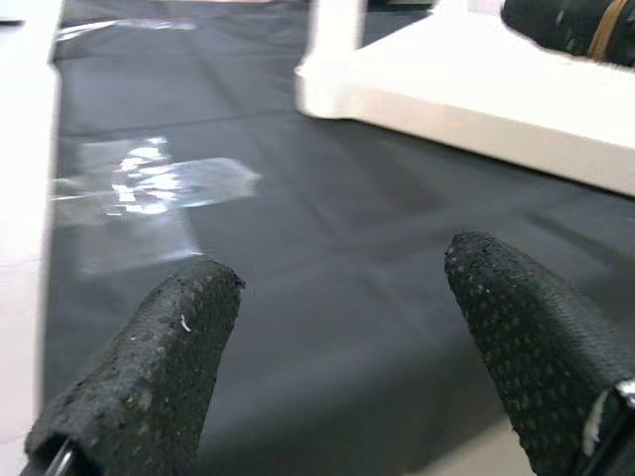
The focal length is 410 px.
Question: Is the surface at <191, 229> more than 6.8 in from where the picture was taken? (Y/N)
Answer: Y

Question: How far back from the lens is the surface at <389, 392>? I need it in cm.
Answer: 18.4 cm

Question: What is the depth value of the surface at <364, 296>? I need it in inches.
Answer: 8.2 in

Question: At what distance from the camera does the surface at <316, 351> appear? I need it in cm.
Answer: 17.9 cm

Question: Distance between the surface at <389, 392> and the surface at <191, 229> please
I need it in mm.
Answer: 139 mm

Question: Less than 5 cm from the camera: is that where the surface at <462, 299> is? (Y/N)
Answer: N

